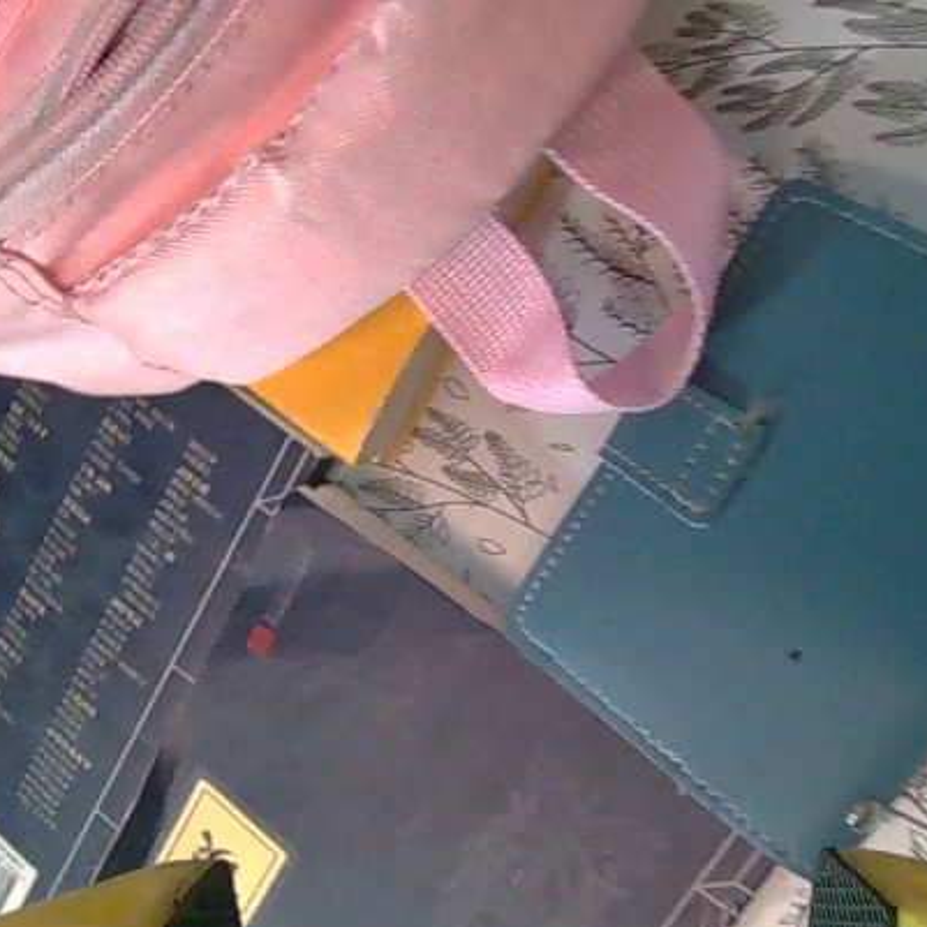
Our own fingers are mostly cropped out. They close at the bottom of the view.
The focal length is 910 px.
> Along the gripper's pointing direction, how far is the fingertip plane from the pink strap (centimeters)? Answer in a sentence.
Ignoring sideways offset, the pink strap is ahead of the fingertips along the gripper's axis by 10.6 centimeters.
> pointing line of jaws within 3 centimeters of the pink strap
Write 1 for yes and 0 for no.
0
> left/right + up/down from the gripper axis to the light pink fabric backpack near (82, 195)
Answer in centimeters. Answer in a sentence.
The in-plane displacement from the gripper axis to the light pink fabric backpack near (82, 195) amounts to 7.2 centimeters left and 6.3 centimeters up.
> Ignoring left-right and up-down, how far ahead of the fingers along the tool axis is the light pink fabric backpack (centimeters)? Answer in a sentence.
The forward distance from the fingertips along the gripper's axis to the light pink fabric backpack is 9.1 centimeters.
